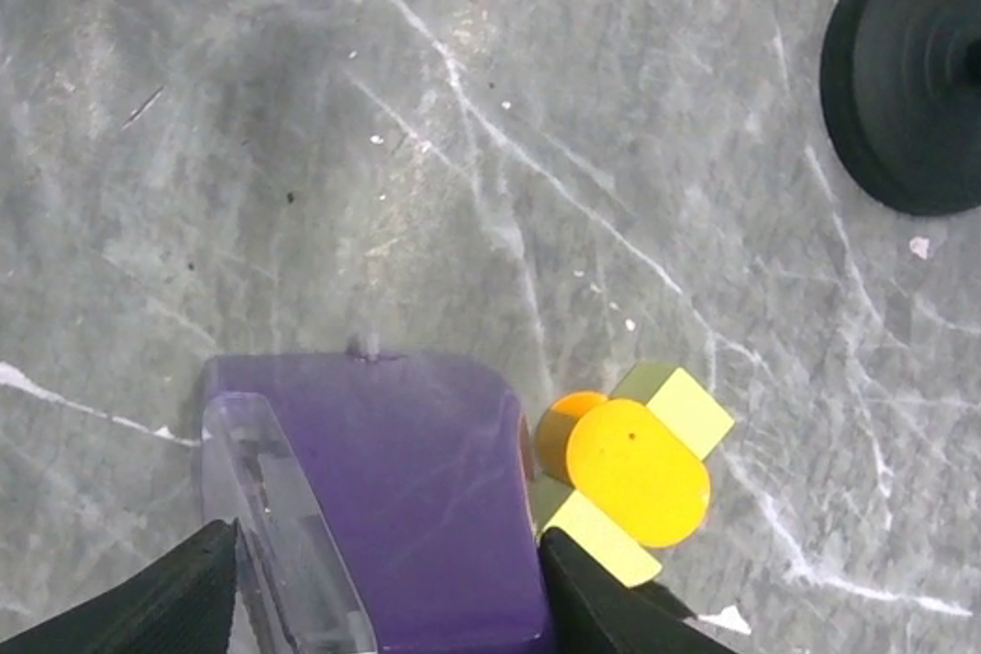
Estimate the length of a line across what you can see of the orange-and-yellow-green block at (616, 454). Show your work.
Actual size: about 6.9 cm
Edges: (545, 413), (707, 507)
Size in pixels = sqrt((707 - 545)^2 + (507 - 413)^2) = 187 px
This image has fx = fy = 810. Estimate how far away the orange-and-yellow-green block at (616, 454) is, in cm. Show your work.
Distance = focal length * actual size / size in pixels = 810 * 6.9 / 187 = 29.9 cm
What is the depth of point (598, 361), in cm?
31.8
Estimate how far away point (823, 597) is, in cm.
35.6
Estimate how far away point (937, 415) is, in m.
0.354
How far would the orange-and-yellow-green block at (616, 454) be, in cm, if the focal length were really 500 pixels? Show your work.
Distance = focal length * actual size / size in pixels = 500 * 6.9 / 187 = 18.4 cm
